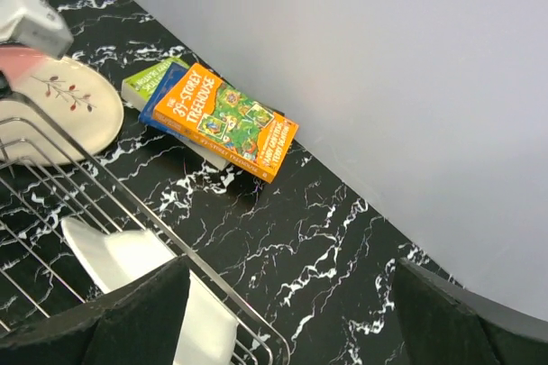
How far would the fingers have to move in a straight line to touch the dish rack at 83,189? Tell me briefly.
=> Approximately 41.0 cm.
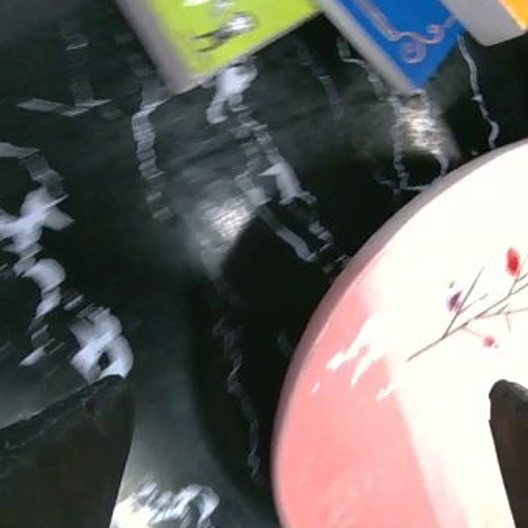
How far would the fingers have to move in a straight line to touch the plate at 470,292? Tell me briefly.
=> Approximately 9.2 cm.
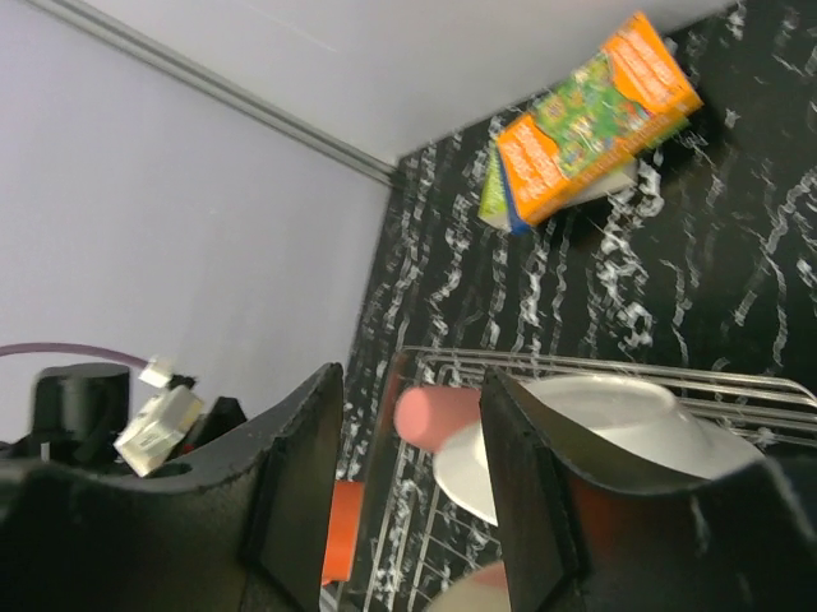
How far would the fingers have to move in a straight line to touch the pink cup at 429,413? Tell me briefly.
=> Approximately 32.7 cm.
